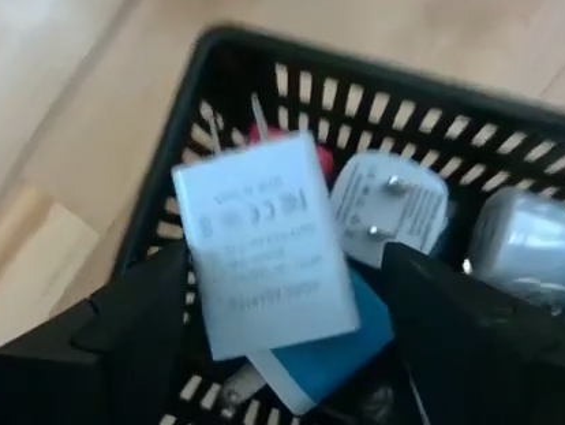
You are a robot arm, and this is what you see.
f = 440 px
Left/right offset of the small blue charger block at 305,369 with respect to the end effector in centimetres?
right: 0.4 centimeters

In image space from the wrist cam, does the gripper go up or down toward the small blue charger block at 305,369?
down

